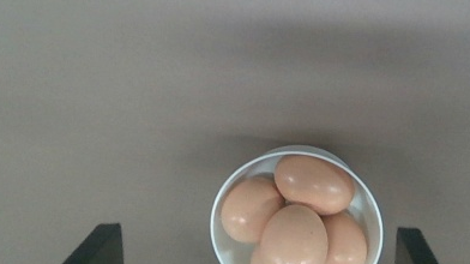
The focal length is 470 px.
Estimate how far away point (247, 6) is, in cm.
33.8
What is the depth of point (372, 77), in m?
0.34
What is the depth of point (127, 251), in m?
0.39
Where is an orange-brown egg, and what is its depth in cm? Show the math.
Pixel: (252, 202)
Endpoints: (230, 235), (270, 179)
Size in the image = √((270 − 230)² + (235 − 179)²) = 69 px
Actual size ≈ 4.6 cm
Depth = focal length × actual size / size in the image = 470 × 4.6 / 69 = 31.3 cm
